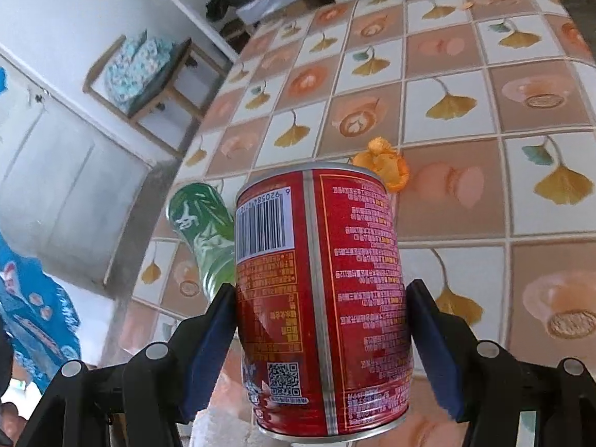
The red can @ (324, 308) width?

56 mm

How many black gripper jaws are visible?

Two

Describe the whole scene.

Two black gripper jaws sit on either side of a red can with a barcode and small printed text, above a surface patterned with brown and white squares. A shiny green object and a small orange piece lie behind the can. A wooden chair with a patterned cloth on it stands in the background, and a blue patterned cloth hangs at the left edge.

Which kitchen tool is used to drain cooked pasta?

A colander

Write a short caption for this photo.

A gripper holds a red can over a surface with a leaf-patterned tile design.

